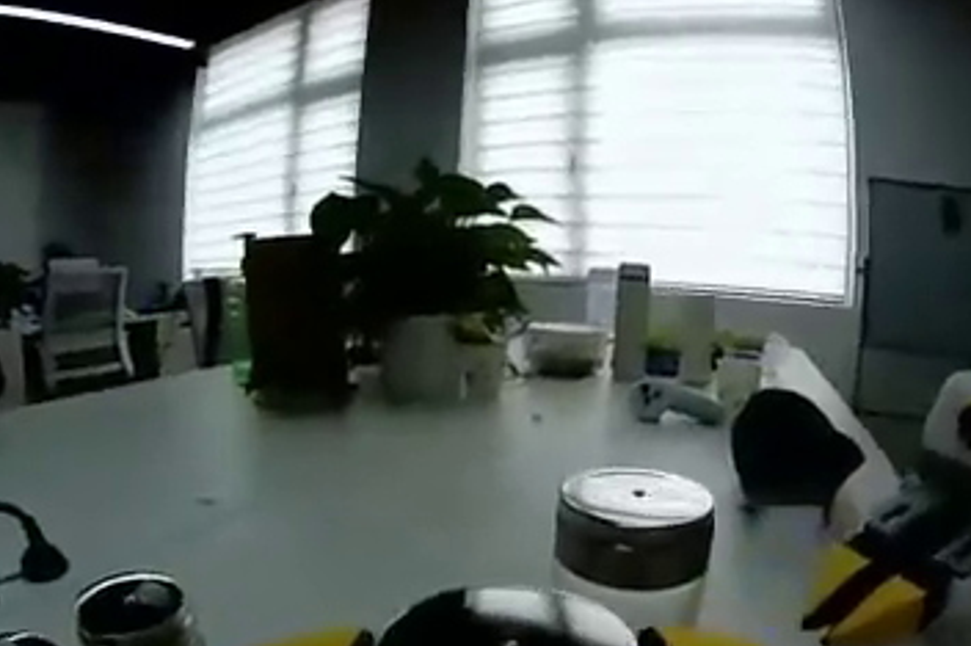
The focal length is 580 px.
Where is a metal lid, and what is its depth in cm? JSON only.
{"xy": [633, 523], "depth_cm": 17.3}
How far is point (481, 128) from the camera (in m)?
2.623
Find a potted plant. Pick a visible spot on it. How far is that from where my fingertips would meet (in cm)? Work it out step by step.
Where the fingertips would meet: pixel (497, 597), depth ≈ 12.4 cm
Potted plant: pixel (434, 247), depth ≈ 84.7 cm
Forward = object depth - fingertip depth = 84.7 - 12.4 = 72.3 cm
Right of the fingertips ≈ -10.9 cm
Down from the fingertips ≈ -24.1 cm
Total distance = √(forward² + right² + down²) = √(72.3² + (-10.9)² + (-24.1)²) = 77.0 cm
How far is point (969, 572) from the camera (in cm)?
19.1
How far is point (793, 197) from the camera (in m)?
2.055
